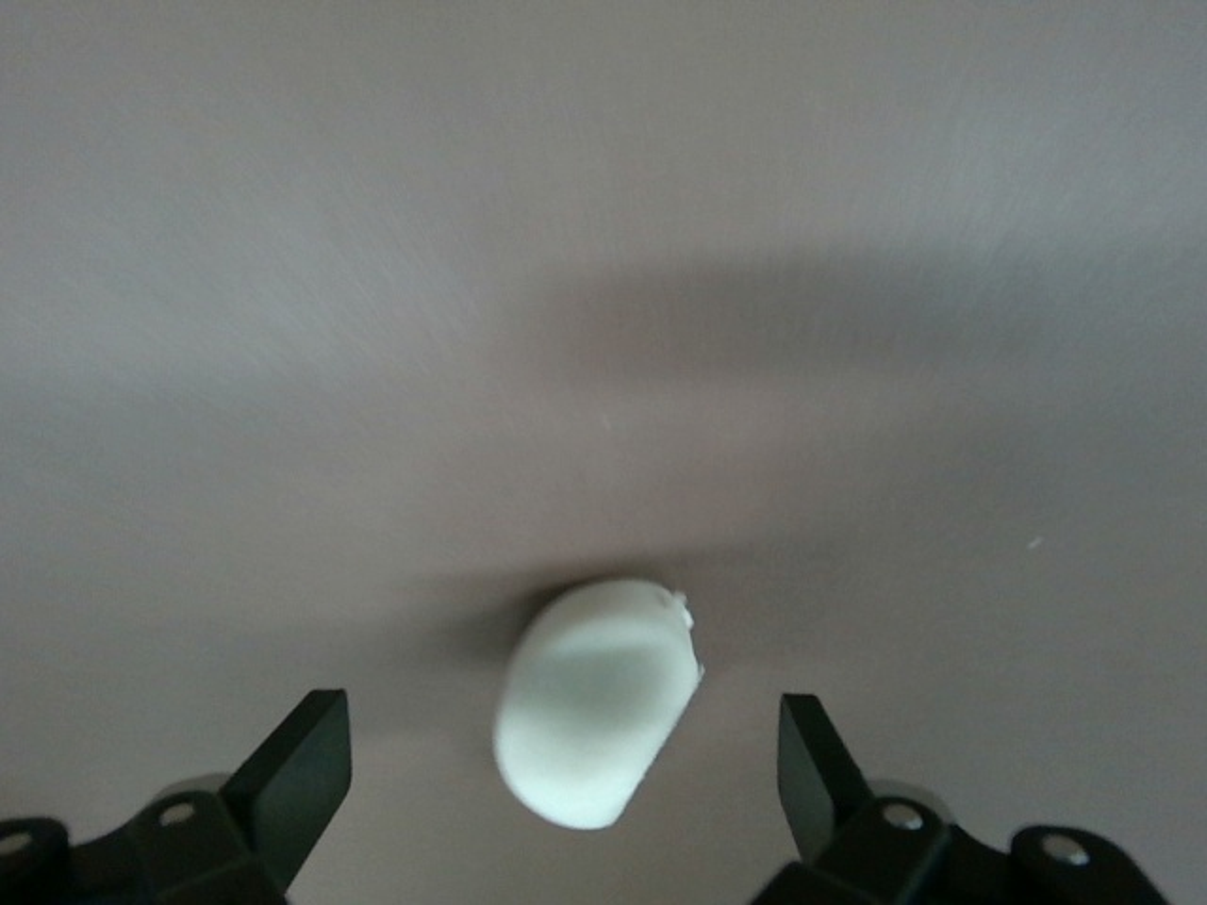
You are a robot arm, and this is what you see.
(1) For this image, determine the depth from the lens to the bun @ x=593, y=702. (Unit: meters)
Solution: 0.192 m
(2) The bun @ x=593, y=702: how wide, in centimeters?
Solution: 4.8 cm
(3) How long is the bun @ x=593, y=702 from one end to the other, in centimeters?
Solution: 7.0 cm
